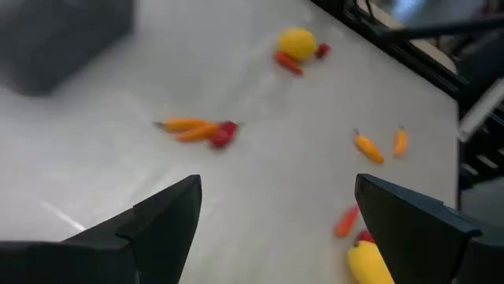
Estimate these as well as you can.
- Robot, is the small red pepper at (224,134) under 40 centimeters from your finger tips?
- Yes
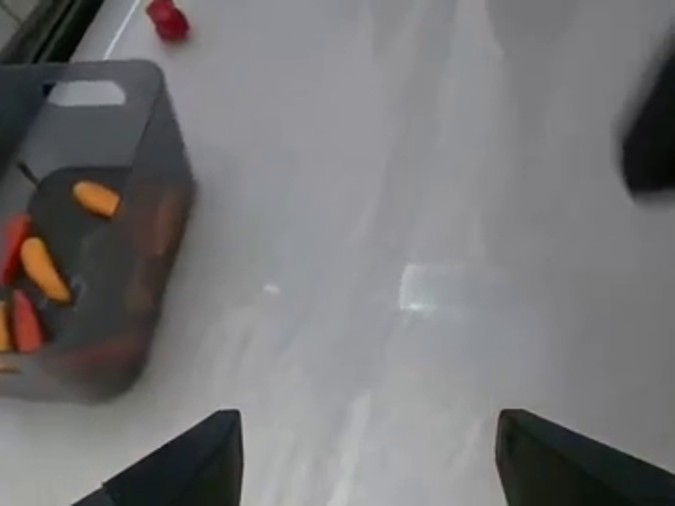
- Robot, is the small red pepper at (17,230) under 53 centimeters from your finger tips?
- Yes
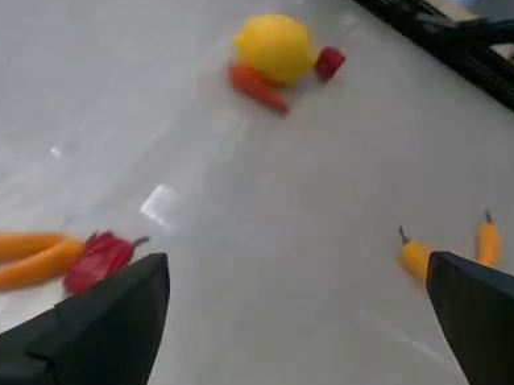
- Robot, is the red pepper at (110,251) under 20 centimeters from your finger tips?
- Yes
